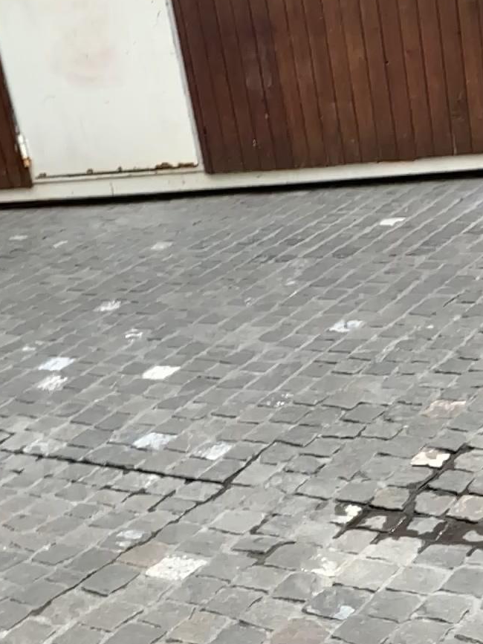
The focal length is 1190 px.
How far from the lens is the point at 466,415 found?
121 inches

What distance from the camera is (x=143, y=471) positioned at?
10.2ft

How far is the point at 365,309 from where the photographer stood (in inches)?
158

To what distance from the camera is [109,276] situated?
16.2 feet

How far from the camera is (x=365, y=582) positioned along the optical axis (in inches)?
93.6

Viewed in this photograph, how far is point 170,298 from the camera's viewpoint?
178 inches

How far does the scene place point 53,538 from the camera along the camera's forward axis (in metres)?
2.81

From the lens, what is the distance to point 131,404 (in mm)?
3596

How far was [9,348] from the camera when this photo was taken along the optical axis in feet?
14.1
